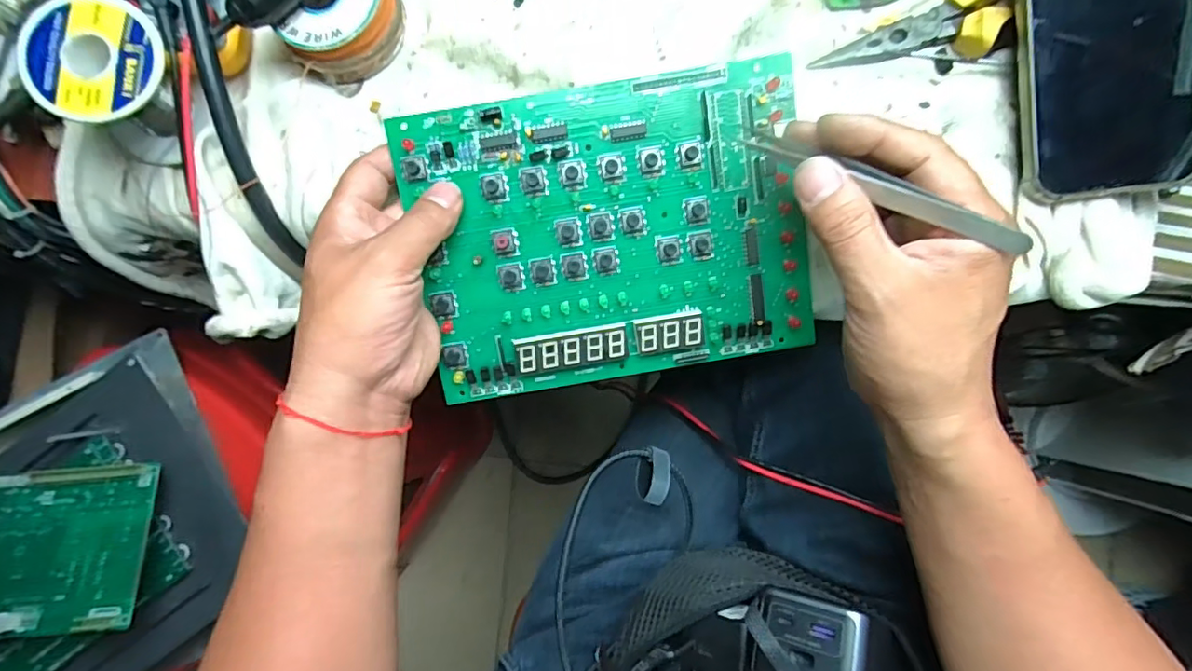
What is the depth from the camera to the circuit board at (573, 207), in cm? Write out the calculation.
Opposite edges: (423, 277), (801, 215)
True size parallel to the image plane: about 21.1 cm
Size in pixels = sqrt((801 - 423)^2 + (277 - 215)^2) = 383 px
Focal length: about 570 px
Distance = focal length * true size / size in pixels = 570 * 21.1 / 383 = 31.4 cm
